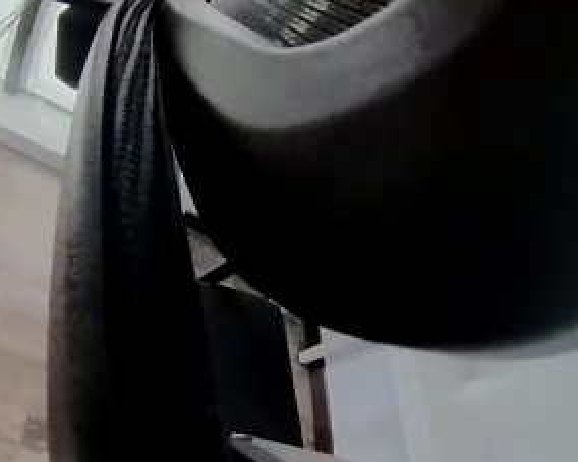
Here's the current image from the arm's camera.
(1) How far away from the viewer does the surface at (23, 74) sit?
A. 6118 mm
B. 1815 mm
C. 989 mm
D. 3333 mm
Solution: C
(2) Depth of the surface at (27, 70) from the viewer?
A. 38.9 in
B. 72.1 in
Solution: A
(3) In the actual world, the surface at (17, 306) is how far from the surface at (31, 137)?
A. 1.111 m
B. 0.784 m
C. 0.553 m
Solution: B
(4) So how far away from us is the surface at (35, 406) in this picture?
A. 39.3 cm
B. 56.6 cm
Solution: B
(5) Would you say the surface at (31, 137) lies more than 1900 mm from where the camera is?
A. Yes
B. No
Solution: B
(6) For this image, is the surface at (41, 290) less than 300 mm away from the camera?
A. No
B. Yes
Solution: A
